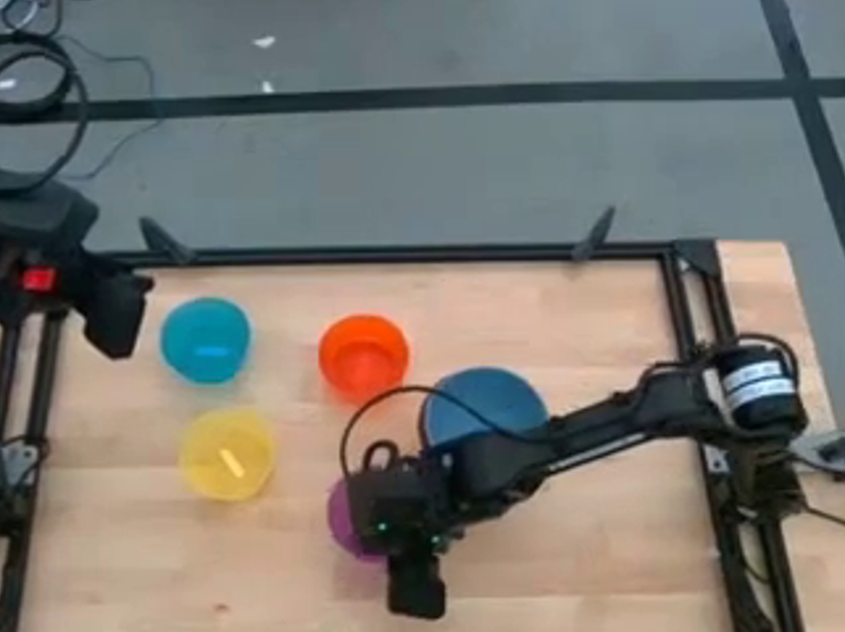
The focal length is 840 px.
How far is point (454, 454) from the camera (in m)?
0.80
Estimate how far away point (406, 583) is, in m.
0.89
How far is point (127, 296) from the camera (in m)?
0.67
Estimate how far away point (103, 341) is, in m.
0.68
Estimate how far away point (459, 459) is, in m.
0.79
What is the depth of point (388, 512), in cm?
80.4
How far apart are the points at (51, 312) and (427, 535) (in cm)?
43.1
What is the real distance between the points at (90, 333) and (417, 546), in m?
0.41
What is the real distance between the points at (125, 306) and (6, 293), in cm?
9.0
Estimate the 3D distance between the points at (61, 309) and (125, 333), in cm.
7.1
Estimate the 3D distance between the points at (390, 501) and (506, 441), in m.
0.13
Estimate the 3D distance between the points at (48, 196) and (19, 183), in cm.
7.0
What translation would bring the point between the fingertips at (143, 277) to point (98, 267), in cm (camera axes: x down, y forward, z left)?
-0.7, -2.3, 3.5
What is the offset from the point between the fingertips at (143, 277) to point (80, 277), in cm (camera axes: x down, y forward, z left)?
1.0, -8.3, 3.2
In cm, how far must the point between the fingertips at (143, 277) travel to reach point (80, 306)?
9.2
